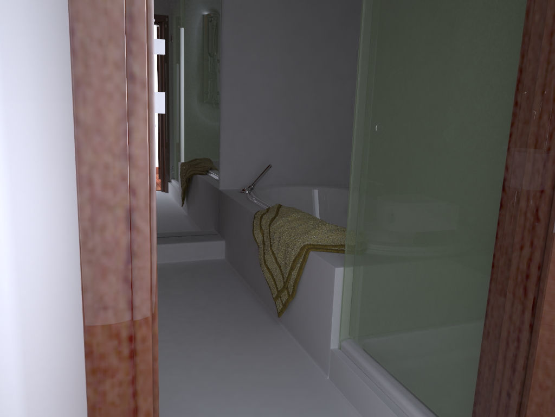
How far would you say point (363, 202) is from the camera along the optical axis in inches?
67.0

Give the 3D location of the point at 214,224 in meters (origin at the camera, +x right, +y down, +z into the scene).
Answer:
(-0.45, 0.11, 3.42)

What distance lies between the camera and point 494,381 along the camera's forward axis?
1.03m

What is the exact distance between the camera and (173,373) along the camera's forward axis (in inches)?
73.6

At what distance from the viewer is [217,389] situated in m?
1.78

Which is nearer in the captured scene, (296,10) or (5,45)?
(5,45)

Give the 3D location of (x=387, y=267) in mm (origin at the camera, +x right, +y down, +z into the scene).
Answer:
(361, 192, 1573)

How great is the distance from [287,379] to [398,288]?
24.8 inches

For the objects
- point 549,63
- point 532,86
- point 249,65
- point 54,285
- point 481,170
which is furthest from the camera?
point 249,65

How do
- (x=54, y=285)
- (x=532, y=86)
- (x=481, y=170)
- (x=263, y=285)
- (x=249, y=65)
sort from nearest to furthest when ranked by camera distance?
(x=54, y=285), (x=532, y=86), (x=481, y=170), (x=263, y=285), (x=249, y=65)

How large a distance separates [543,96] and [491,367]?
1.87ft

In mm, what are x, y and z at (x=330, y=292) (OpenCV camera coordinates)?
(202, 322, 1835)

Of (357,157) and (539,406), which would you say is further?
(357,157)

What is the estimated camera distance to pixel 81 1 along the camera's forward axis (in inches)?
20.0

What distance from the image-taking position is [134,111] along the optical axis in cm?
55

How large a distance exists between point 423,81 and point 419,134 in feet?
0.49

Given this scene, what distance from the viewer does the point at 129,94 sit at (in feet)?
1.79

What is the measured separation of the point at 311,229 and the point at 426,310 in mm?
851

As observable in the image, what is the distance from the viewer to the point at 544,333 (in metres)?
0.86

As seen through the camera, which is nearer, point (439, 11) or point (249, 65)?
point (439, 11)

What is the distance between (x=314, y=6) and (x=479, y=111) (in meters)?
2.52

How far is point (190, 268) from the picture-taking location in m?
3.09

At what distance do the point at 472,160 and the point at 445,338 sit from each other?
49 centimetres
